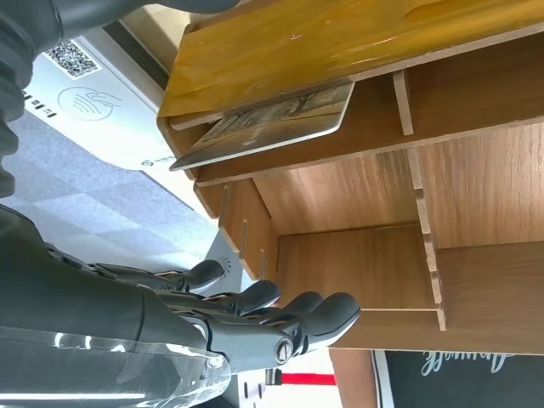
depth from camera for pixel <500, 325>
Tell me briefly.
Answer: About 19.0 centimeters from the camera.
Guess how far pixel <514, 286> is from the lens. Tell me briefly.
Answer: 19.5 centimeters, roughly.
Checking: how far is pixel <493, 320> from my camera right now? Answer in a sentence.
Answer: I'd estimate 19.2 centimeters.
